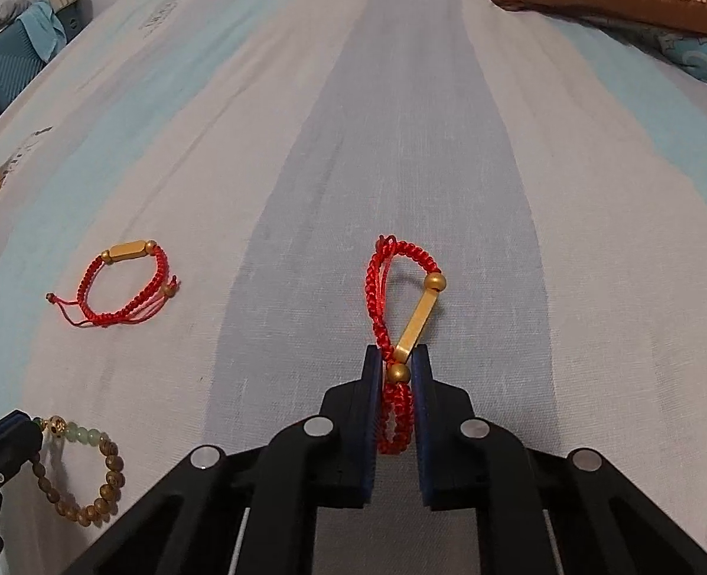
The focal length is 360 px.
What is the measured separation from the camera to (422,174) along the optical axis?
0.204 meters

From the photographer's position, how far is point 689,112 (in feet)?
0.780

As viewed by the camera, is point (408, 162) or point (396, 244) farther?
point (408, 162)

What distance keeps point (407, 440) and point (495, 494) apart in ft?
0.194

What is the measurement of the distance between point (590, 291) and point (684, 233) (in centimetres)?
10.0

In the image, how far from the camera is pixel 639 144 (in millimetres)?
208

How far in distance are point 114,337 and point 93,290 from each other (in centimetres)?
4.4

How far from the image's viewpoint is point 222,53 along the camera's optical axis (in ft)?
1.243

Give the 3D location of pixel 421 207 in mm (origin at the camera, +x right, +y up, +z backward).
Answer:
(36, 43, -188)

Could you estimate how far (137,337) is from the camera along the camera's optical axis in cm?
16.4

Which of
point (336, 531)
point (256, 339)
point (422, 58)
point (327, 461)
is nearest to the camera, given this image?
point (327, 461)

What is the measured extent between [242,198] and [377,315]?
0.123m

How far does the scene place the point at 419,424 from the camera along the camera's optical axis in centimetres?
8.1

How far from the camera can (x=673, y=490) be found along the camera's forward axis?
92 millimetres

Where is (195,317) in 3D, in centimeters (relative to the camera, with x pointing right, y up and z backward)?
(-7.8, -1.5, -16.7)

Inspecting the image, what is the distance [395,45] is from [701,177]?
334mm

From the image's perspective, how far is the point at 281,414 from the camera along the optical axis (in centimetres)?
14.0

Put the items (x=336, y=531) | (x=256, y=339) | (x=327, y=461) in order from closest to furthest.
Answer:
(x=327, y=461)
(x=336, y=531)
(x=256, y=339)

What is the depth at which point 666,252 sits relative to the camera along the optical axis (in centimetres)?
15.2

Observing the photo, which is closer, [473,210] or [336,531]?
[336,531]

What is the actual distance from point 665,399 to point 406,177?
0.604 feet

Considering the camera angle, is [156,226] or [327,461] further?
[156,226]

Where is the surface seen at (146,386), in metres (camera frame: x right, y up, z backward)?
(-0.101, -0.048, -0.150)
